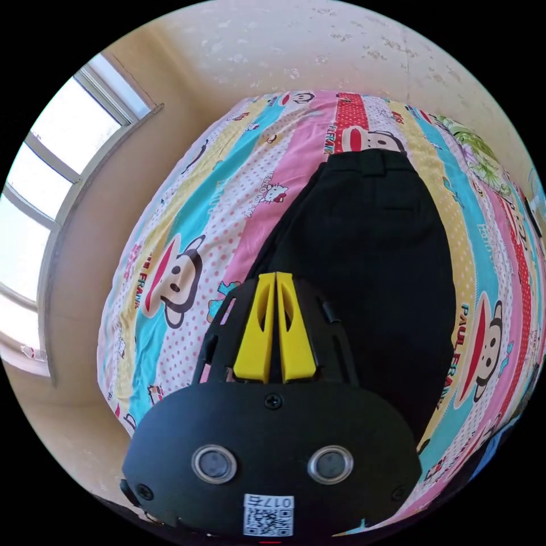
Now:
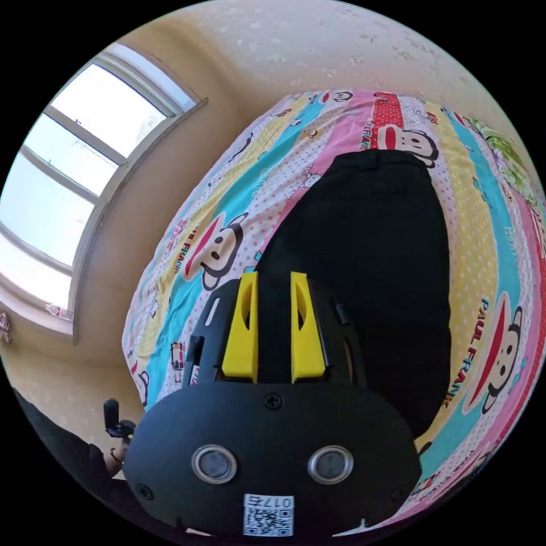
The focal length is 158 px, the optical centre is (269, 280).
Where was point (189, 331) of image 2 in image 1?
[163, 373]
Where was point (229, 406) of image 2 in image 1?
on the gripper
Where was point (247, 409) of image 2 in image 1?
on the gripper
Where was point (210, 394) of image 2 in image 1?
on the gripper
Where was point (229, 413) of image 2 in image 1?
on the gripper
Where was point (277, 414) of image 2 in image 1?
on the gripper
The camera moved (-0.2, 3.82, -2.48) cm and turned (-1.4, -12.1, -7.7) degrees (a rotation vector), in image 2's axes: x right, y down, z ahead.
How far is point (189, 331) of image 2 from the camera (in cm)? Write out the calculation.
Match in image 1: (163, 373)
Lens distortion: too large to triangulate
Depth by eye ≈ 29.3 cm
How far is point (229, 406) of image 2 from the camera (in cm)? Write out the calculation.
Match in image 1: it moves with the camera, so can't triangulate
Depth by eye ≈ 4.3 cm
